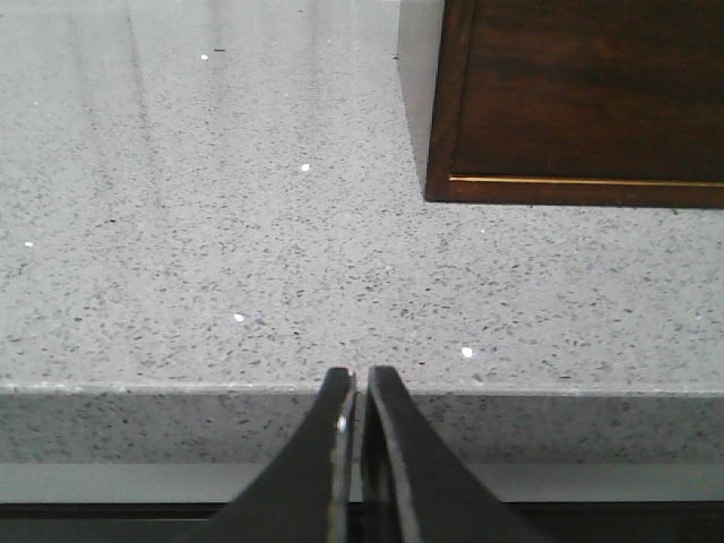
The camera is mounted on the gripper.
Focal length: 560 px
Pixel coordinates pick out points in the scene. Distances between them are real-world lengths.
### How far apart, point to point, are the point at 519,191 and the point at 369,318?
116 millimetres

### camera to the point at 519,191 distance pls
282 millimetres

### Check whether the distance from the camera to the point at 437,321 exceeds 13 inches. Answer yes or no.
no

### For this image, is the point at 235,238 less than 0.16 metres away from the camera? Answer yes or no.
no

